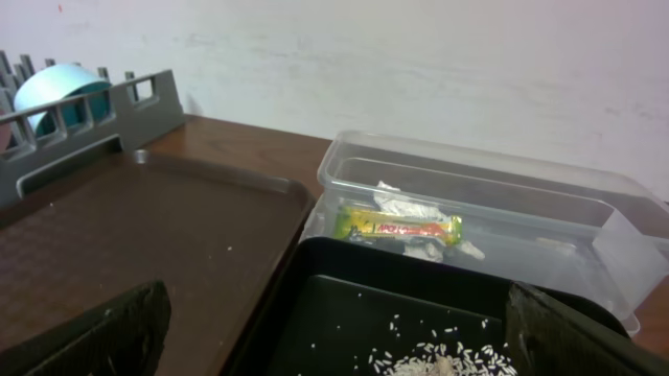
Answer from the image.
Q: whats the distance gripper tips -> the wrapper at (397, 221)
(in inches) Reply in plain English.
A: From the end effector fingertips to the wrapper at (397, 221) it is 9.6 in.
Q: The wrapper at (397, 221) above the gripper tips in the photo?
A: Yes.
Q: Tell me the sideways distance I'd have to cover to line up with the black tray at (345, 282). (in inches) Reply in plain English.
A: The arm's lateral step to align the jaws with the black tray at (345, 282) is 0.5 in right.
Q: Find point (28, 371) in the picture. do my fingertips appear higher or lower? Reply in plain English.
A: The fingertips are higher in the picture.
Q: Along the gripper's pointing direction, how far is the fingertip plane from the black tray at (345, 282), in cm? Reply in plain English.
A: The forward offset of the black tray at (345, 282) from the gripper's fingertips along the gripper's axis is 18.6 cm.
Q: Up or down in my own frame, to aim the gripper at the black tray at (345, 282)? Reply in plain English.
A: In the gripper's frame, the vertical direction toward the black tray at (345, 282) is down.
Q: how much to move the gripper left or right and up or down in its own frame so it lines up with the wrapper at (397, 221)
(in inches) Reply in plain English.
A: The sideways and vertical offset from the gripper's axis to the wrapper at (397, 221) is 2.5 in right and 3.8 in down.
